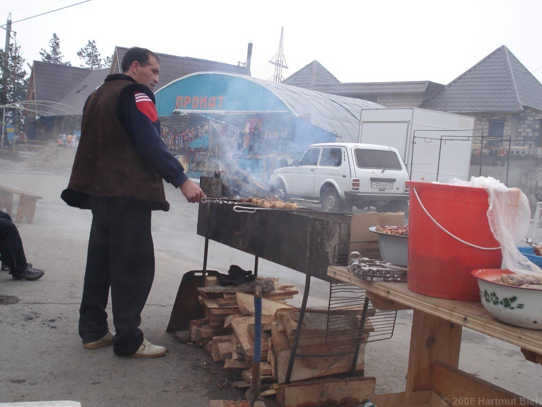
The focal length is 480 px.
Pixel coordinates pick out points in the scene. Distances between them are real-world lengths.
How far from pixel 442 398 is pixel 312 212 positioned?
182 cm

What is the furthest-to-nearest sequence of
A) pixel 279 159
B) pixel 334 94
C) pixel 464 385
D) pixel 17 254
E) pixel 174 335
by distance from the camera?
pixel 334 94 → pixel 279 159 → pixel 17 254 → pixel 174 335 → pixel 464 385

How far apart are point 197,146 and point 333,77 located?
24212 millimetres

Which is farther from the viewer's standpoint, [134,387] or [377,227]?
[134,387]

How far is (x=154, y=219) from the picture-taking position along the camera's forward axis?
37.4 ft

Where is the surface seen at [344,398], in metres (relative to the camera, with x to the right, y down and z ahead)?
(0.48, 1.27, 3.16)

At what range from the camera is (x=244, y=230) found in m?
3.93

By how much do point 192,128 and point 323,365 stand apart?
18704 millimetres

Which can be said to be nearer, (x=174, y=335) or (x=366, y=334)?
(x=366, y=334)

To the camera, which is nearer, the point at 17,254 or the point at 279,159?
the point at 17,254

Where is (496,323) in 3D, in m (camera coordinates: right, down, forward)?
(0.76, 0.41, 1.66)

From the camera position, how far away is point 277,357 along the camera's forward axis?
3.11 m

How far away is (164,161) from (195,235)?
6663 millimetres

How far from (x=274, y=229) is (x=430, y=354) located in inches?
58.6

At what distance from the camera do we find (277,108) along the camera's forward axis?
17709 millimetres

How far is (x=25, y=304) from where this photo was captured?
4.52 metres

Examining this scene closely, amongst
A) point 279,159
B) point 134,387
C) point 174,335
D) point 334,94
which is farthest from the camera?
point 334,94

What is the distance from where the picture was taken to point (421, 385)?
2375 mm

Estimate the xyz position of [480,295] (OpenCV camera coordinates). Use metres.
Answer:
(0.75, 0.33, 1.74)

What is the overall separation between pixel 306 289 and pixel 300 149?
1443 cm

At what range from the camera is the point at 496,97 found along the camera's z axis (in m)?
28.0

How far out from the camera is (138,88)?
11.0ft

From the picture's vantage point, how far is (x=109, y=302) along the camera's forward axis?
4.88 m
